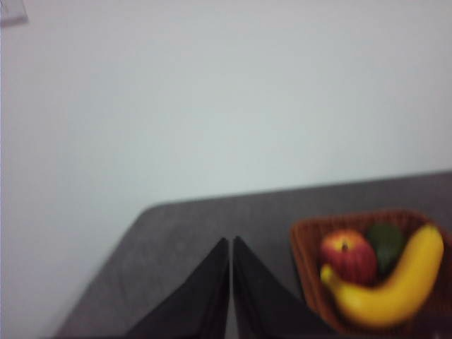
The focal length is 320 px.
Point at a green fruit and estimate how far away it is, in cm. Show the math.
Position in the image: (387, 244)
Opposite edges: (380, 223), (395, 265)
Apparent span = sqrt((395 - 380)^2 + (265 - 223)^2) = 45 px
True span: about 5.9 cm
Depth = focal length * true span / apparent span = 320 * 5.9 / 45 = 42.0 cm
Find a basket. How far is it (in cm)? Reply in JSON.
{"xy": [303, 260], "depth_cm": 39.8}
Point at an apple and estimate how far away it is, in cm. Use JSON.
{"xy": [347, 255], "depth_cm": 37.6}
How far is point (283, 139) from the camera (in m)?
0.723
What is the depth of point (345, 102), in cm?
69.5
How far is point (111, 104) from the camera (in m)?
0.697
